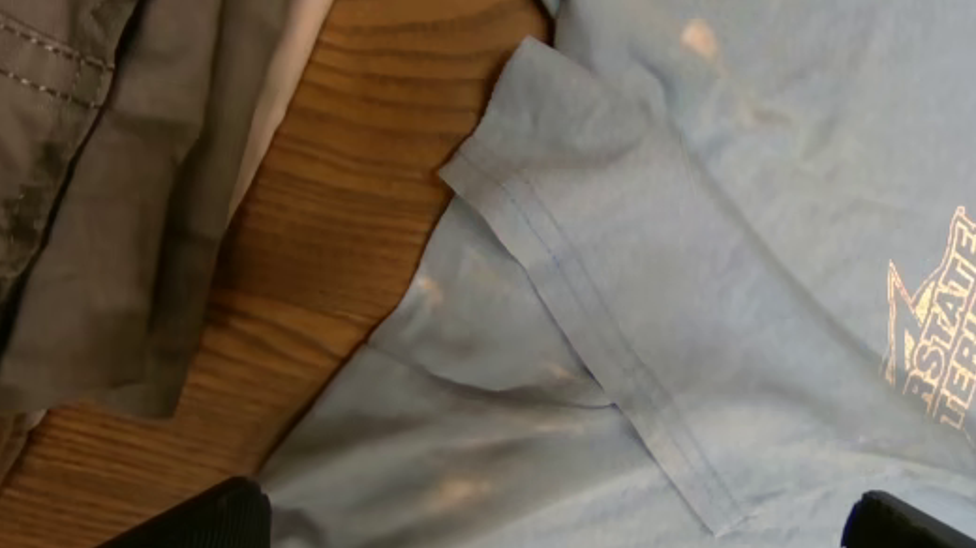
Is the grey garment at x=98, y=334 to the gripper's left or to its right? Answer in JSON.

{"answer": "left"}

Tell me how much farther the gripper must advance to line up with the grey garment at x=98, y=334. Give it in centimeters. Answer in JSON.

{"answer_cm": 4.3}

